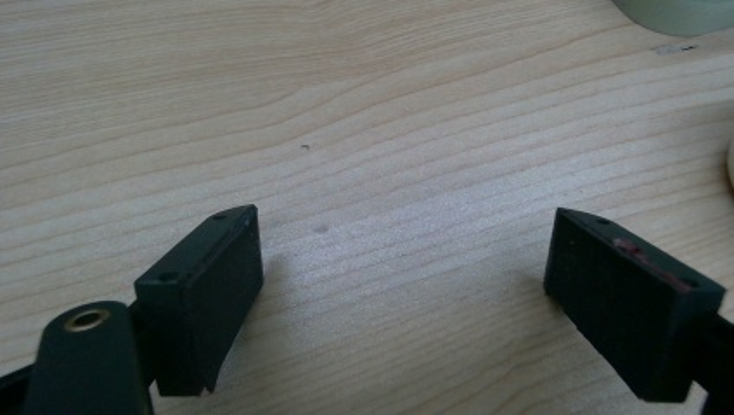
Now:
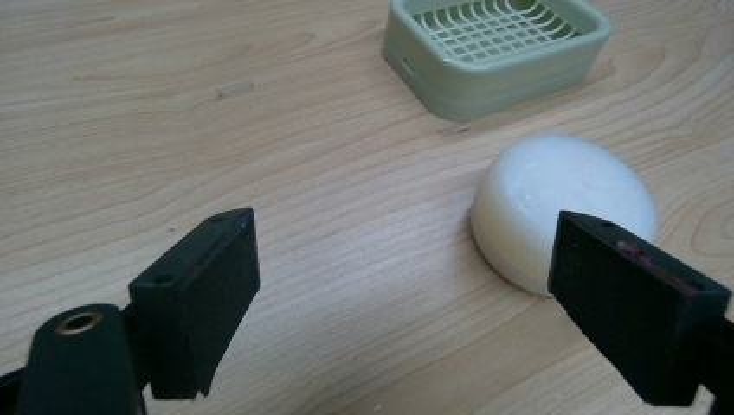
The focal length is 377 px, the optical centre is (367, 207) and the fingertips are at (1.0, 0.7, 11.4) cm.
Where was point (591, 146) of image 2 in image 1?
out of view
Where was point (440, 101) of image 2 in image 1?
[652, 8]
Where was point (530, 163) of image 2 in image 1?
out of view
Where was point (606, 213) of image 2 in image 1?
out of view
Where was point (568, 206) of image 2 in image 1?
out of view
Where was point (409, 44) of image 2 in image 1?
out of view
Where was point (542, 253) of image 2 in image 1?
out of view
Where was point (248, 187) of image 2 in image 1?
[400, 101]
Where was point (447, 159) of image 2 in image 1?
[671, 85]
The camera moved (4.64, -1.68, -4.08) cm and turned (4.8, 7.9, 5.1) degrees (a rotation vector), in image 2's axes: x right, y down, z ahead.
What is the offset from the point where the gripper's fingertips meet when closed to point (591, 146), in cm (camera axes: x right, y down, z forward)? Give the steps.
Match in image 1: out of view, so can't triangulate
Depth by eye ≈ 15.7 cm
Right of the camera = (x - centre x) × depth / focal length = (591 - 367) × 15.7 / 377 = 9.3 cm
Down from the camera = (y - centre y) × depth / focal length = (146 - 207) × 15.7 / 377 = -2.5 cm
From the fingertips = (right, down, depth) - fingertips = (9.3, -2.5, 15.7) - (1.0, 0.7, 11.4) = (8.3, -3.2, 4.3) cm
Is that point where the fingertips would close? no
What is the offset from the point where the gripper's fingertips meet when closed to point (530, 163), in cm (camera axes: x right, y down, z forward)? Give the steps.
Match in image 1: out of view, so can't triangulate
Depth by eye ≈ 14.8 cm
Right of the camera = (x - centre x) × depth / focal length = (530 - 367) × 14.8 / 377 = 6.4 cm
Down from the camera = (y - centre y) × depth / focal length = (163 - 207) × 14.8 / 377 = -1.7 cm
From the fingertips = (right, down, depth) - fingertips = (6.4, -1.7, 14.8) - (1.0, 0.7, 11.4) = (5.4, -2.4, 3.4) cm
Is that point where the fingertips would close? no
